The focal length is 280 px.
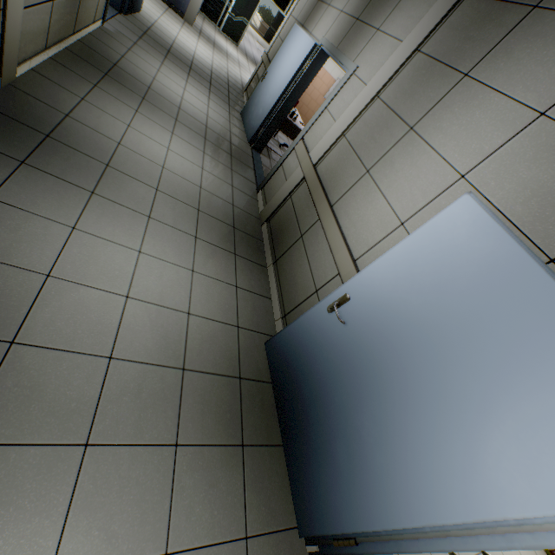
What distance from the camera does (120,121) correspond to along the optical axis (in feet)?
11.2

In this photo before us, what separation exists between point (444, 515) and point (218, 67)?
10.0m

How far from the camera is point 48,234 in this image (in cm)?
204

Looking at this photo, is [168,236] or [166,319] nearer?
[166,319]

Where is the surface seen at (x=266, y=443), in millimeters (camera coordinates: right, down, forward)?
(-85, 1296, 2166)

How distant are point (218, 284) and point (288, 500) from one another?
6.22ft

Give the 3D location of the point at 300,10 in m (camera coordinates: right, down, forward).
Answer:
(0.52, -6.03, 6.28)

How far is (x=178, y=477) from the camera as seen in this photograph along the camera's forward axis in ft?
5.50

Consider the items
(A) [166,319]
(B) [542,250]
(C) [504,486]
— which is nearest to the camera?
(C) [504,486]

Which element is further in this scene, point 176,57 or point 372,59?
point 176,57

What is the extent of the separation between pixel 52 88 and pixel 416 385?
14.5 ft

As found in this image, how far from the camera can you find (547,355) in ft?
3.93

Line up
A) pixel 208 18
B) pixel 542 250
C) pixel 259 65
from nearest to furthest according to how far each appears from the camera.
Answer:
pixel 542 250
pixel 259 65
pixel 208 18

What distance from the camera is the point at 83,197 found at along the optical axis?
2428 millimetres

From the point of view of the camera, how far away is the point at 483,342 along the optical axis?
138cm

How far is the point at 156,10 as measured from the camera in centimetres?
731

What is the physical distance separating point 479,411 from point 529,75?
211 centimetres

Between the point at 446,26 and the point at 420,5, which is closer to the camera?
the point at 446,26

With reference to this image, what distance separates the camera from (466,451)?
1.32m

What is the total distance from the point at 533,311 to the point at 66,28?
17.9 ft

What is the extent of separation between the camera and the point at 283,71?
5336mm

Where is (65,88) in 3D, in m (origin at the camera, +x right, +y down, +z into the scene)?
(-2.39, -2.14, 3.13)

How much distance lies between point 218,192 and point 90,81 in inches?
80.5
